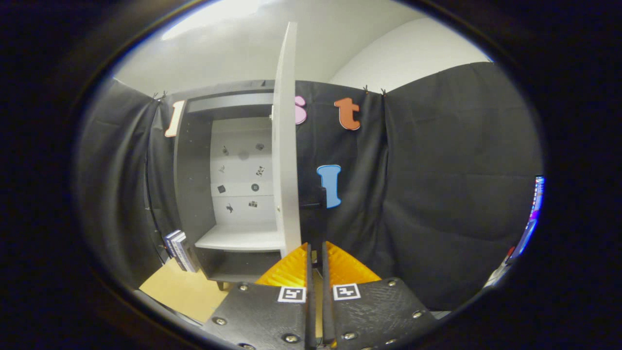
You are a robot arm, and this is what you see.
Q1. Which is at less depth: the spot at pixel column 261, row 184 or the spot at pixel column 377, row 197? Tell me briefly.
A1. The nearer one is the spot at pixel column 261, row 184.

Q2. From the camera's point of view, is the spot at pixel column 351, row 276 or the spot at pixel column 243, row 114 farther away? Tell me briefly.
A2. That's the spot at pixel column 243, row 114.

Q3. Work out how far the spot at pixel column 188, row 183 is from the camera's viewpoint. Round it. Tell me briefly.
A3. Estimated at 22 centimeters.

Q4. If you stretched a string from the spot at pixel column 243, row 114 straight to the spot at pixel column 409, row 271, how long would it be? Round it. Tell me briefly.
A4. It's about 71 centimeters.

